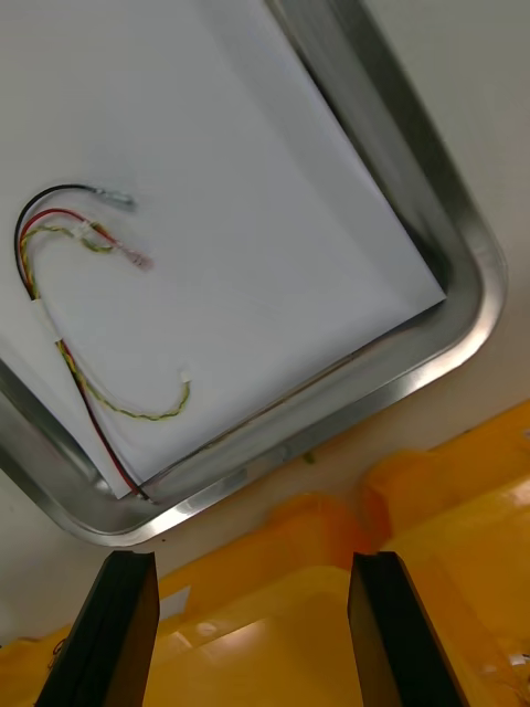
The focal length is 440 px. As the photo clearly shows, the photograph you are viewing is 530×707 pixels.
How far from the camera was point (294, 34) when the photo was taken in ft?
0.59

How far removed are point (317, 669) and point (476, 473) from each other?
205 mm

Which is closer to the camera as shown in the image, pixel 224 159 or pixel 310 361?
pixel 224 159

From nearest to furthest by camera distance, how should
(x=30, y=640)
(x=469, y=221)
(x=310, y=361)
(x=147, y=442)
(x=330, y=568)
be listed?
(x=469, y=221) → (x=330, y=568) → (x=310, y=361) → (x=147, y=442) → (x=30, y=640)

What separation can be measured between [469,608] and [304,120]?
30.0 centimetres

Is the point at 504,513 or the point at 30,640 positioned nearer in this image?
the point at 504,513

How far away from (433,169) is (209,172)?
0.10 m

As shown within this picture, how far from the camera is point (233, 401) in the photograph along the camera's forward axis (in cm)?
23.7

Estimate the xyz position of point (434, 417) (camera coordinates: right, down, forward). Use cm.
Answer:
(9.8, 3.5, 23.7)

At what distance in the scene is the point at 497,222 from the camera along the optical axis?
202 millimetres

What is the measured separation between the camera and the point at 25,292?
0.740ft

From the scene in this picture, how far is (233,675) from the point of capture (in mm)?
310

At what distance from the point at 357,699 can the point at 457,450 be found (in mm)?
217

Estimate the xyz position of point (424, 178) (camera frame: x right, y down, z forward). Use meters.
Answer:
(0.066, -0.068, 0.169)

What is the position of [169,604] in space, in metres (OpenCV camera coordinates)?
(-0.049, 0.144, 0.247)

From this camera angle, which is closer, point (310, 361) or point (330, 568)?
point (330, 568)

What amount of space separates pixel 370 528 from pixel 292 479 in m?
0.05

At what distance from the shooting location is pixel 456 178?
166 millimetres

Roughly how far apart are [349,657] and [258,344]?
0.771ft

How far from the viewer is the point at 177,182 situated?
0.20 m

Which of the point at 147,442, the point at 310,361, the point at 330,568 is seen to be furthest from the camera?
the point at 147,442

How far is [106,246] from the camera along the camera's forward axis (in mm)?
215

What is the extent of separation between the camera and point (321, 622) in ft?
0.94
